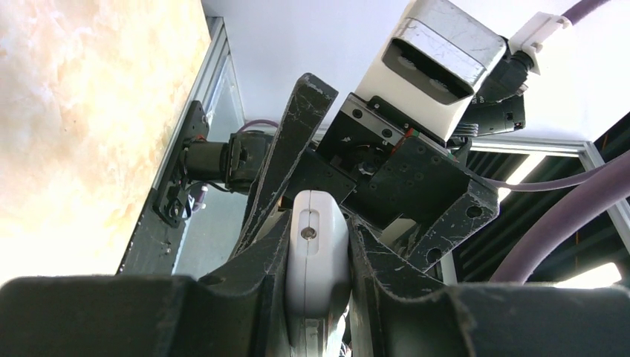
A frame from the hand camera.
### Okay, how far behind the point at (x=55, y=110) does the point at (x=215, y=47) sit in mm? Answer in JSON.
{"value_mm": 349}

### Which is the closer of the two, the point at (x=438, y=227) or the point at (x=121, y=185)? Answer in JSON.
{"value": "point at (x=438, y=227)"}

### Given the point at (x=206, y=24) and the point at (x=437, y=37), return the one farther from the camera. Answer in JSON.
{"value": "point at (x=206, y=24)"}

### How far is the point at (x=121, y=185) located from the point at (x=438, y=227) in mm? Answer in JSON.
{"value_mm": 322}

